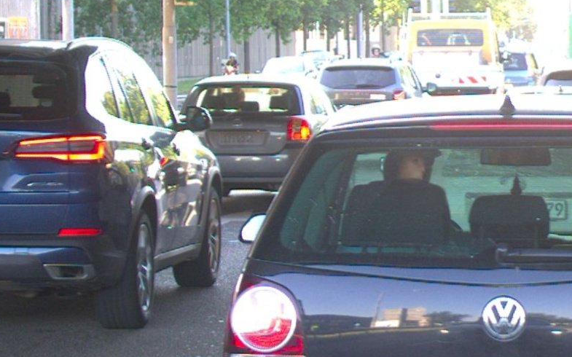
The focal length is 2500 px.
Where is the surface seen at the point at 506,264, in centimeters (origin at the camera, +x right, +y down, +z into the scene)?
(54, 21, 612)

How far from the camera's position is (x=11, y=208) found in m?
14.0

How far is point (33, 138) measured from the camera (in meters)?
13.8

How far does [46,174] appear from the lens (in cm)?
1398

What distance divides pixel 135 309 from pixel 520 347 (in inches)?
338

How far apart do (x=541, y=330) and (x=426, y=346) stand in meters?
0.28

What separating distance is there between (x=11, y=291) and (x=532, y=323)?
842 centimetres

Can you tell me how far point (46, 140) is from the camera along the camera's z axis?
13.9 metres

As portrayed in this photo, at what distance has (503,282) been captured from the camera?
20.0 ft

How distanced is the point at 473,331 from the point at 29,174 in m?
8.18

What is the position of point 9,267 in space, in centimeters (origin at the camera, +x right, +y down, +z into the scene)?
(-152, 48, 1386)

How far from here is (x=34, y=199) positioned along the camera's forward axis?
1397 cm

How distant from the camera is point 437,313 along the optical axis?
606 cm

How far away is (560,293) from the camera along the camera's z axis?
605 centimetres

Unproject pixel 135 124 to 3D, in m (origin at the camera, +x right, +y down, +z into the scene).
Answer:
(-0.88, -0.32, 14.65)

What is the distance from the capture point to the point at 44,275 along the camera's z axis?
13918 millimetres
